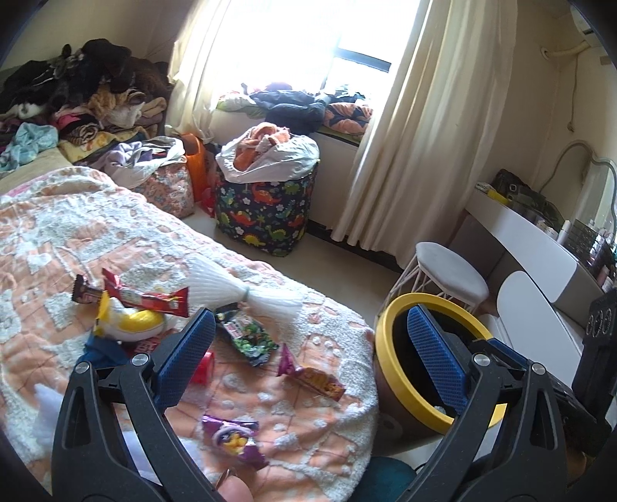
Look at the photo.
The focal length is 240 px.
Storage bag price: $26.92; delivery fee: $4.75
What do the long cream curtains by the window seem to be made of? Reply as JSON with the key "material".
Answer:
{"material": "fabric"}
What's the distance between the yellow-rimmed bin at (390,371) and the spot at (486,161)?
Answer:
About 53.3 inches apart.
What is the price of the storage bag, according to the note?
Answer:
$26.92
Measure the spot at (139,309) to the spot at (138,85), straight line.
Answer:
Close to 64.8 inches.
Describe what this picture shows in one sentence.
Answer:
A black gripper with blue pads is held in a cluttered bedroom, where wrapped snacks and other small items lie on a patterned bedspread, with piles of clothes, a bin, a stool and a dressing table around the bed.
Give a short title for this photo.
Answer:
Gripper in a Cluttered Bedroom
